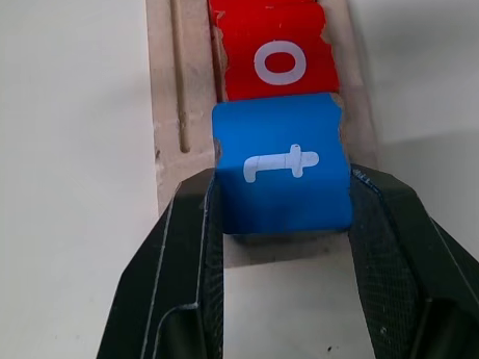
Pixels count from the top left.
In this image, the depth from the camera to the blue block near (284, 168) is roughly 9 centimeters.
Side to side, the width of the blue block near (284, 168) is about 3 centimeters.
